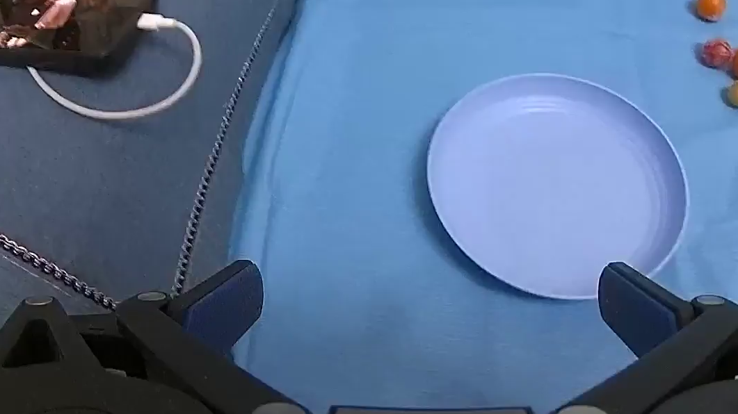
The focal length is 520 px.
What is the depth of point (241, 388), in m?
0.07
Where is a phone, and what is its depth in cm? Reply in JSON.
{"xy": [41, 23], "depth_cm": 24.0}
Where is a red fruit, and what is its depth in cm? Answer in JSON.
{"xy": [718, 51], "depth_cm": 46.4}
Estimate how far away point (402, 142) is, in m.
0.41
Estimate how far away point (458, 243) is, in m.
0.33
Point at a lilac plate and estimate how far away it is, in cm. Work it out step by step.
Position in the image: (551, 180)
Edge pixels: (437, 126), (677, 246)
Apparent size = √((677 − 437)² + (246 − 126)²) = 268 px
Real size ≈ 19.9 cm
Depth = focal length × real size ÷ apparent size = 520 × 19.9 ÷ 268 = 38.6 cm
